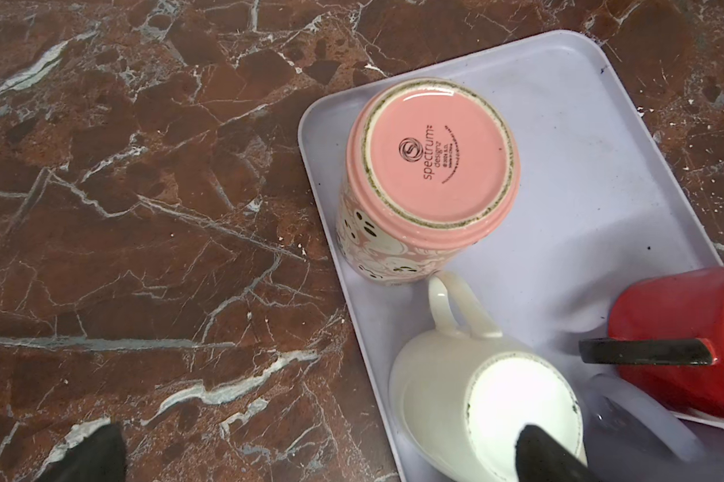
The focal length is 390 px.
Input: Trimming the picture strip by strip from its bottom, does the white mug at (480,405) survive longer than the pink mug at (432,161)?
Output: No.
Input: If the gripper must avoid moving toward the white mug at (480,405), should it shift left or right in the camera image?
Output: Left.
